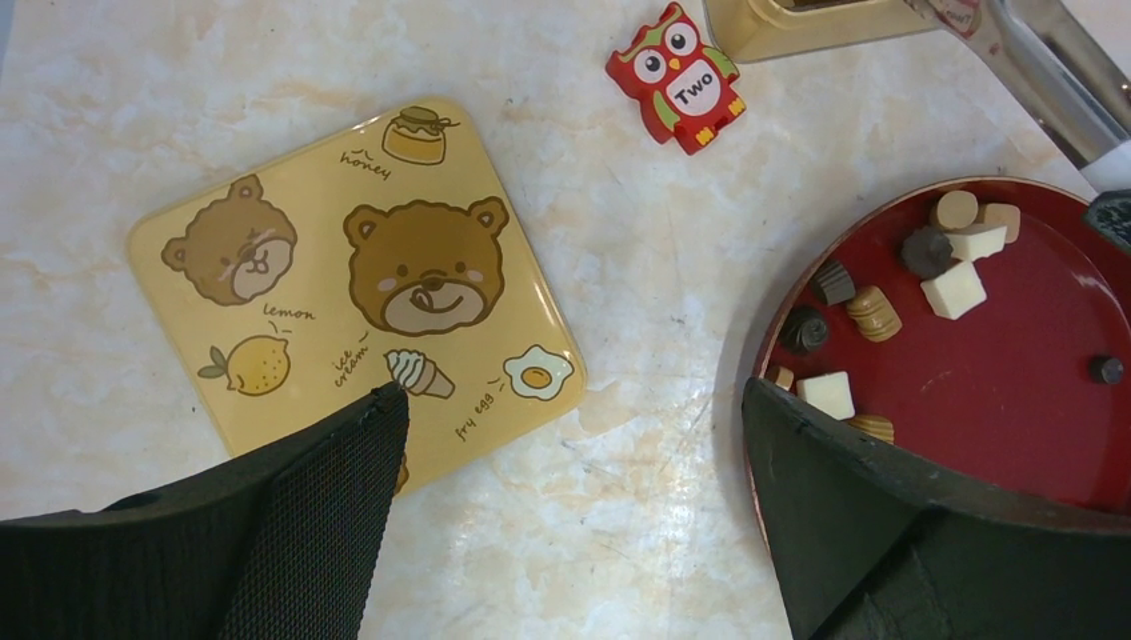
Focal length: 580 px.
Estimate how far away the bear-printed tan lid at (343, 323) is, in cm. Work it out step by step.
True span: about 18.0 cm
Endpoints: (197, 390), (527, 241)
Apparent span = sqrt((527 - 197)^2 + (390 - 241)^2) = 362 px
Depth = focal length * true span / apparent span = 580 * 18.0 / 362 = 28.8 cm
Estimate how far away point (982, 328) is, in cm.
36.1
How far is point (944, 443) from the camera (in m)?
0.360
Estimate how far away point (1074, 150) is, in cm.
22.6
